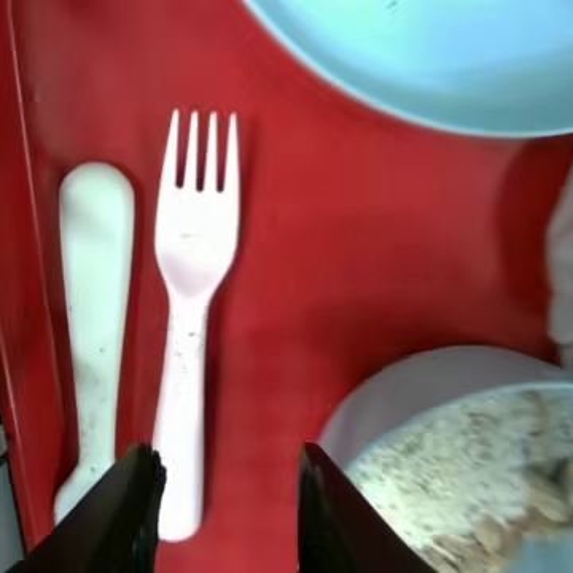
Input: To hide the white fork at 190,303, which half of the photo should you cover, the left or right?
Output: left
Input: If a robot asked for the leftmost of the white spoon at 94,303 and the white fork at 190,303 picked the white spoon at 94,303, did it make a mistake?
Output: no
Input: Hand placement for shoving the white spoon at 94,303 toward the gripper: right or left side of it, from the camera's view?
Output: left
